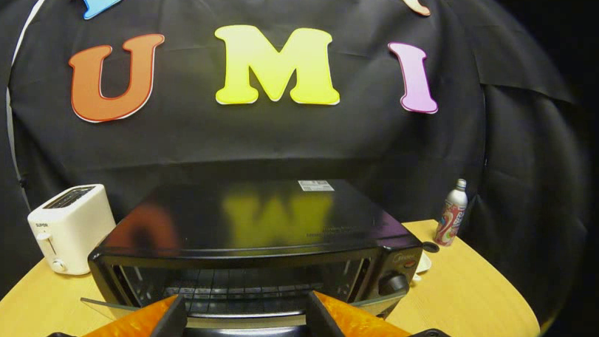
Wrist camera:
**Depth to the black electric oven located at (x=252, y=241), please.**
18.6 cm.

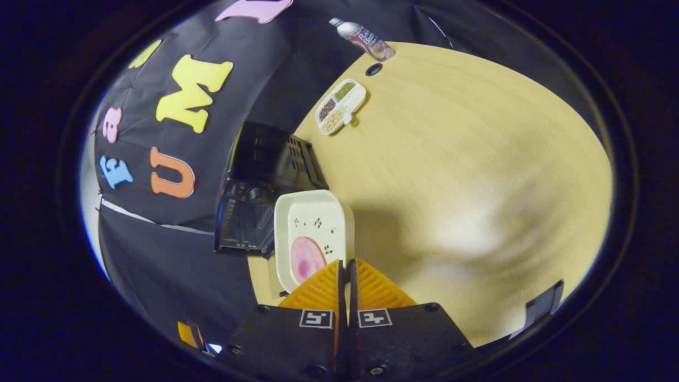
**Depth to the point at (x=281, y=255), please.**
23.3 cm.

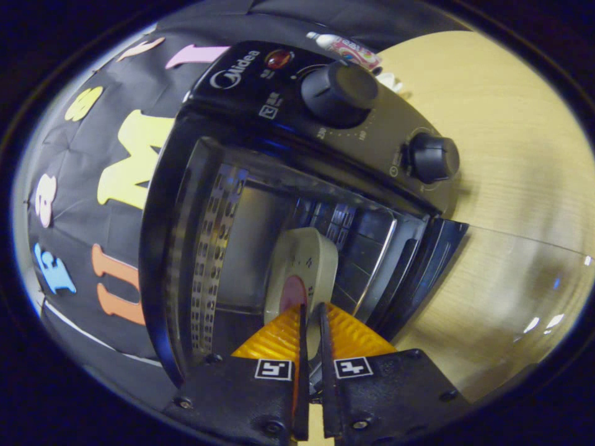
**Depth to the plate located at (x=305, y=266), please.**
16.0 cm.

